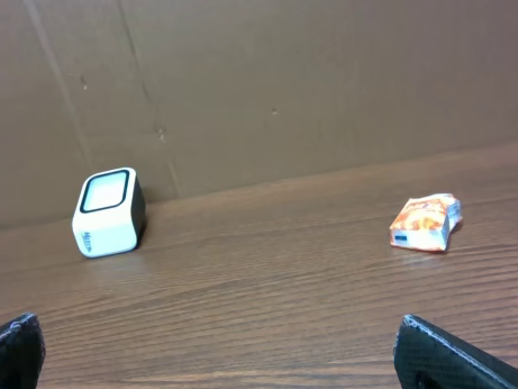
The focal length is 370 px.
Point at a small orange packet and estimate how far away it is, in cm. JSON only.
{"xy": [428, 218], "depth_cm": 37.4}
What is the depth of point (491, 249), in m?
0.360
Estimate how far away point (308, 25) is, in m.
0.521
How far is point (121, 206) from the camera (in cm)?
51.8
